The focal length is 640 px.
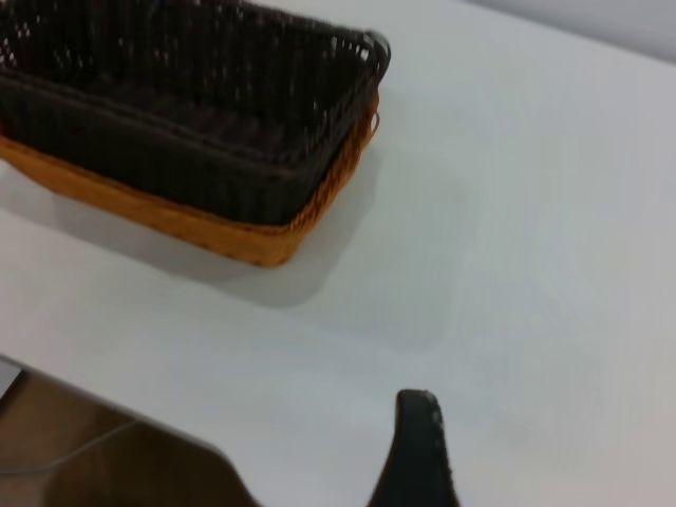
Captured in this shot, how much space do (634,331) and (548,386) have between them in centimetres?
9.1

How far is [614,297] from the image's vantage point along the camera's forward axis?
53.5 centimetres

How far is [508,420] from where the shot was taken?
475mm

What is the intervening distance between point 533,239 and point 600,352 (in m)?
0.11

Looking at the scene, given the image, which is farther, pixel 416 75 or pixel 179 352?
pixel 416 75

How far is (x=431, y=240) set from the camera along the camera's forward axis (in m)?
0.56

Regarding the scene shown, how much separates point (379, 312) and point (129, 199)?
21.2 cm

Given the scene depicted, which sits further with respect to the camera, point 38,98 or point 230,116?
point 230,116

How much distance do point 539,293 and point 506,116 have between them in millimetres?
200

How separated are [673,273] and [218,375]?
1.276 feet

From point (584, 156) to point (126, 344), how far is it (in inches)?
17.65

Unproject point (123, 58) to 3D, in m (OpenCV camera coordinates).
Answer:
(-0.196, -0.188, 0.606)

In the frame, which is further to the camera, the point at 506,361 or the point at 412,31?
the point at 412,31

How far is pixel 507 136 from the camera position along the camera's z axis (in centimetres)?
62.5

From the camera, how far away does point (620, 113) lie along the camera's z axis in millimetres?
654

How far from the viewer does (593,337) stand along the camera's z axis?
0.51 m

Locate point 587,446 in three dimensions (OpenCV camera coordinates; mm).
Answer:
(184, 135, 468)

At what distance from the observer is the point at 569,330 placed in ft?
1.70

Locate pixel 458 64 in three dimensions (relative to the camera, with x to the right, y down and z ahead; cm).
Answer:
(13.3, -20.4, 68.0)

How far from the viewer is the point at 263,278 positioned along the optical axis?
1.732ft

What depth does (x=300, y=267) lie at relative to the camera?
21.05 inches
